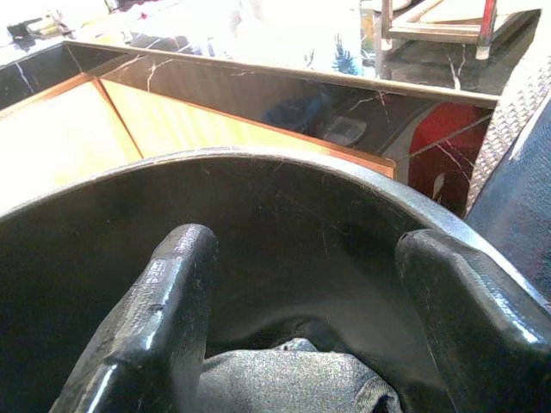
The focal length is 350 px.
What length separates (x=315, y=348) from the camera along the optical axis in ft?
0.81

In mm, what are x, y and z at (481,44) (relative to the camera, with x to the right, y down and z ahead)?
(166, -132, 285)

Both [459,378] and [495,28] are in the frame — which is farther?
[495,28]

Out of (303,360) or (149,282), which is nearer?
(149,282)

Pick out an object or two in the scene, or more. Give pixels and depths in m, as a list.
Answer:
- grey garment [293,382]: 0.233 m

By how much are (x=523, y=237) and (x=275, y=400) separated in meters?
0.20

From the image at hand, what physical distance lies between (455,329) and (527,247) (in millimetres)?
214

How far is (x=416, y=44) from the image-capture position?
1.158 feet

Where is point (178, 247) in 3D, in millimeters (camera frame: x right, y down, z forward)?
(-23, 10, 80)

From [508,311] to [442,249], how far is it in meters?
0.02

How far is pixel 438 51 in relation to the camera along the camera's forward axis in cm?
33.3

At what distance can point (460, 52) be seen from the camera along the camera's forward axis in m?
0.32

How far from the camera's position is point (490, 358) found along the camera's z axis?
0.06 metres

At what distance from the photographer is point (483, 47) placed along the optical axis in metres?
0.29

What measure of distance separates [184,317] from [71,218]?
7.43 inches

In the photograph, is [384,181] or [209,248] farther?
[384,181]

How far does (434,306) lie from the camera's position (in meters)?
0.08

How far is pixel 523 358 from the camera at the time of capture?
0.186ft
